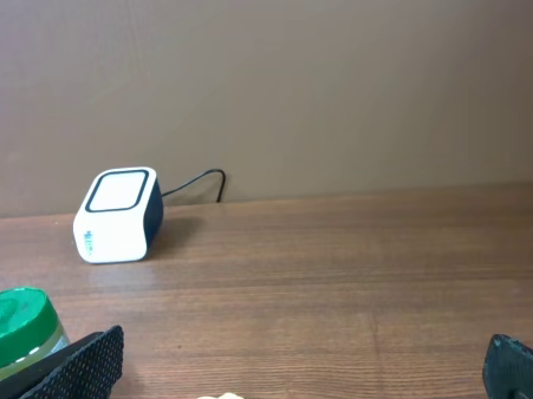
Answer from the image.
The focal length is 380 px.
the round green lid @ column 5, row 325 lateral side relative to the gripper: left
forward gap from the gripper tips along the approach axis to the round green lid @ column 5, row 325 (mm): 135
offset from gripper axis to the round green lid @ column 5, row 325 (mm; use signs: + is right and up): [-207, -112]
